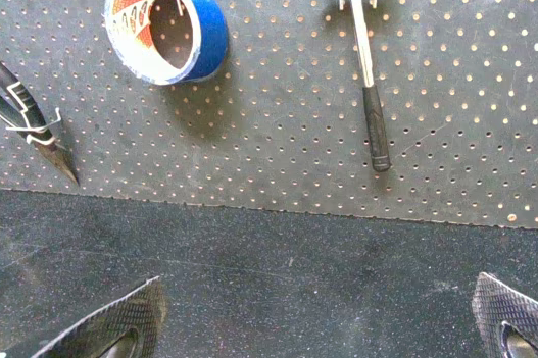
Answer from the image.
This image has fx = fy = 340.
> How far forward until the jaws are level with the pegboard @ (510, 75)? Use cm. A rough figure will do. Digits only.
22
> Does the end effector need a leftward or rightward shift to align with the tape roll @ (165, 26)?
left
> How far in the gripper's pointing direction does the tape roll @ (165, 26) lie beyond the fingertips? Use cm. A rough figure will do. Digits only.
27
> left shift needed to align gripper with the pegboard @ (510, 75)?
no
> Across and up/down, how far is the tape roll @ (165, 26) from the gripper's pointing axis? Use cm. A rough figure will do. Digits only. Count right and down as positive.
[-15, -5]
